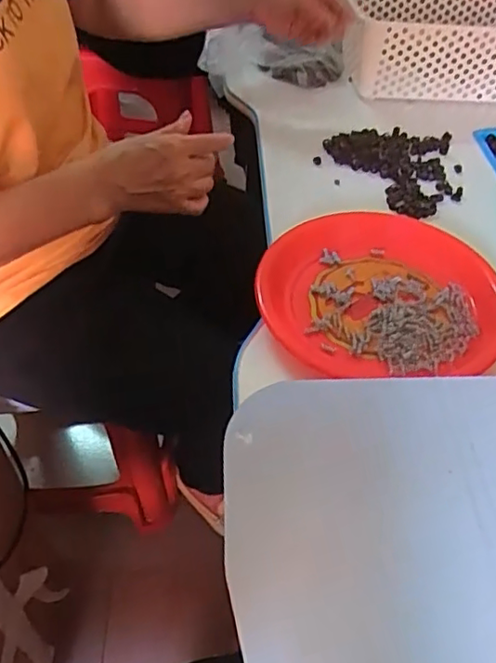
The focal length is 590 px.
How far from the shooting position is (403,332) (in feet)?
1.698

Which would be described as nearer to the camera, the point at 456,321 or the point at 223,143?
the point at 456,321

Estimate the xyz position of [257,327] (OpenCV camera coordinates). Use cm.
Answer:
(1.0, -0.4, 53.0)

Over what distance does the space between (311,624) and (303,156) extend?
1.764ft

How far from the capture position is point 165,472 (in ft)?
3.329

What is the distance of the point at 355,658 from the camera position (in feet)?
0.987

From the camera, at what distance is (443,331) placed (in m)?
0.522

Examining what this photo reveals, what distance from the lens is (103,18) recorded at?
0.737m

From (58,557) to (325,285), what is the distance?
2.139 feet

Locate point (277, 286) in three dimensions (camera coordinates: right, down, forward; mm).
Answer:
(28, -41, 547)

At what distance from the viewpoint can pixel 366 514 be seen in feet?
1.130

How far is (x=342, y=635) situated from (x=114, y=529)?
0.764 m

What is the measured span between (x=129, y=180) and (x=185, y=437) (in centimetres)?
53.1

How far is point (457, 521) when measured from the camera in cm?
34.2

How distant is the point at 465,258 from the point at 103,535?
0.742m

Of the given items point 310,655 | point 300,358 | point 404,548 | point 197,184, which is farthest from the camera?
point 197,184

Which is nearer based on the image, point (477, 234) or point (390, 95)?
point (477, 234)

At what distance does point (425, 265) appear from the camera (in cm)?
57.6

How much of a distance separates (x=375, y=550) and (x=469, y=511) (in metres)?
0.063

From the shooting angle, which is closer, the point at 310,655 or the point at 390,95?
the point at 310,655

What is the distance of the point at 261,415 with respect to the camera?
1.258 feet

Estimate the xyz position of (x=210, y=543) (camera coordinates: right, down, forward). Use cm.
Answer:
(-6.3, 36.8, 105.0)

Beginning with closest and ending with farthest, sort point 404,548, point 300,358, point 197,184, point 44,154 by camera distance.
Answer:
point 404,548, point 300,358, point 197,184, point 44,154
